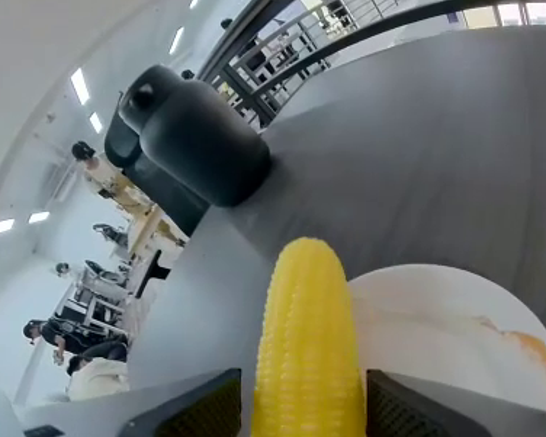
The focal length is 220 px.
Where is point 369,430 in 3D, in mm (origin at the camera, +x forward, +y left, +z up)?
(57, -38, -85)

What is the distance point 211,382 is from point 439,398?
7.8cm

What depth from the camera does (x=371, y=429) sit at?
2.25 inches

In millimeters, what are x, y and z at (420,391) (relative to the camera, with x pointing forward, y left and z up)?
(47, -47, -54)

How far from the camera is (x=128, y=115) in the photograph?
26.9cm

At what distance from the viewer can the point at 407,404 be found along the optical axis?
4.3cm

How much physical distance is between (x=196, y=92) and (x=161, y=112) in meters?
0.051

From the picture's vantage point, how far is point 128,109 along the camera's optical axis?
26.4cm

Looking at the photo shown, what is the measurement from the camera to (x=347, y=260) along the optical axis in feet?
0.490

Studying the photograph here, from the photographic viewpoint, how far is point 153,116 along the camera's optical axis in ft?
0.885

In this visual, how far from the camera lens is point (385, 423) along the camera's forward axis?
51 mm

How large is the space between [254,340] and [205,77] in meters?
0.974

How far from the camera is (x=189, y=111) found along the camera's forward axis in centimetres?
27.4

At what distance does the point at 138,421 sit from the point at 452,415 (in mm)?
88

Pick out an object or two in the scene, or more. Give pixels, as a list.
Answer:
- corn cob (304, 398)
- white plate (475, 325)
